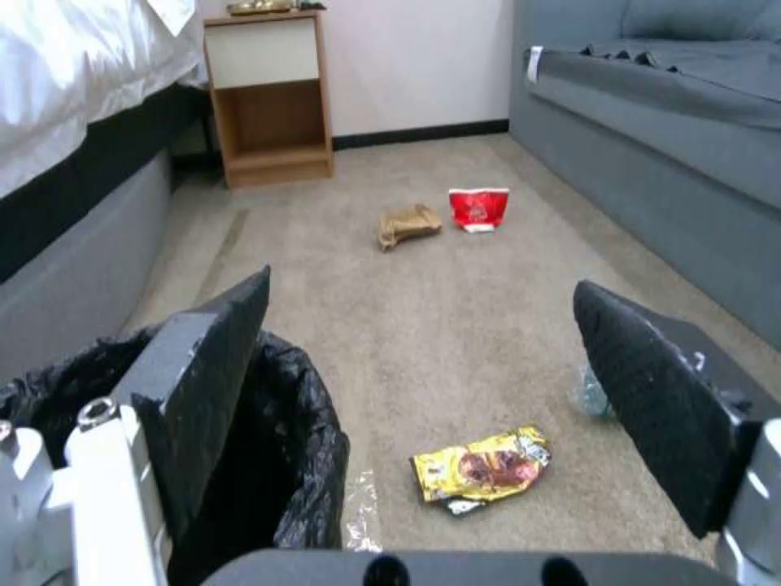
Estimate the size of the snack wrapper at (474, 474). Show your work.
Real size: about 18.1 cm
Endpoints: (421, 489), (550, 454)
Apparent size = sqrt((550 - 421)^2 + (489 - 454)^2) = 134 px
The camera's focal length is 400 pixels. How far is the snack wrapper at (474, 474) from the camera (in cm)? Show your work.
Depth = focal length * real size / apparent size = 400 * 18.1 / 134 = 54.0 cm
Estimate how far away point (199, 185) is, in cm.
156.4
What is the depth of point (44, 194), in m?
0.688
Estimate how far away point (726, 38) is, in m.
1.149
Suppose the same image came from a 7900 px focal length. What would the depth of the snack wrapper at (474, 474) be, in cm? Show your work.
Depth = focal length * real size / apparent size = 7900 * 18.1 / 134 = 1067.1 cm
